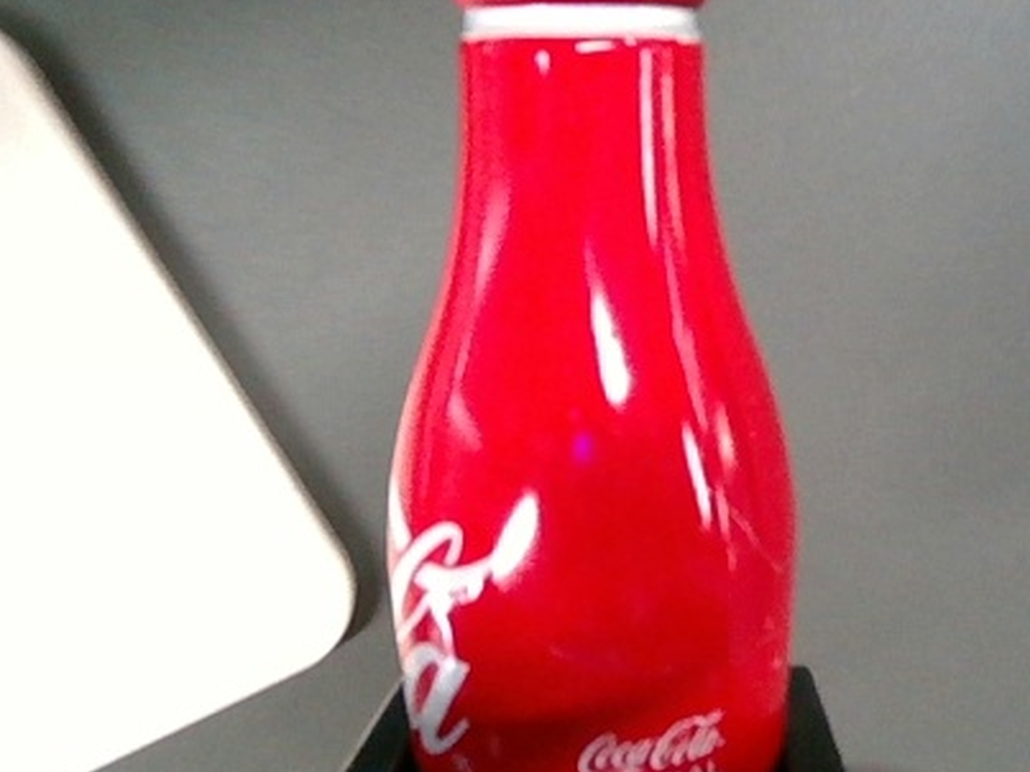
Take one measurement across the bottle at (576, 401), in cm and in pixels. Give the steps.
Real span ≈ 4.2 cm
Endpoints: (407, 401), (773, 401)
Span in the image = 773 − 407 = 366 px
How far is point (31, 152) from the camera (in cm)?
34.1
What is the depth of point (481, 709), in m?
0.111
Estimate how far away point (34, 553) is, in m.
0.375
